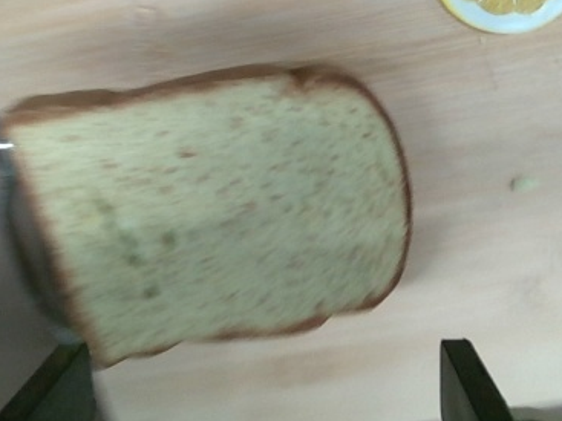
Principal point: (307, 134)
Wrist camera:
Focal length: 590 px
- Estimate the slice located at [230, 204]'s position minus the fingertip point, component-wise along the camera axes x right, y down, z forward, in cm.
= -1.9, -3.2, 6.7
